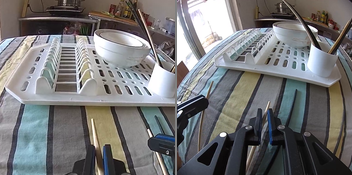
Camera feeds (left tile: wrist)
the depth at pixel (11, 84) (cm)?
24.1cm
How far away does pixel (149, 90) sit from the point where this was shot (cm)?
29.2cm
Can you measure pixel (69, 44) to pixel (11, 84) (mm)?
265mm
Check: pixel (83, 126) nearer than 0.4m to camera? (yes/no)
yes
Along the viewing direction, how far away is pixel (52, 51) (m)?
0.337m
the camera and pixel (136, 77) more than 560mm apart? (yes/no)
no
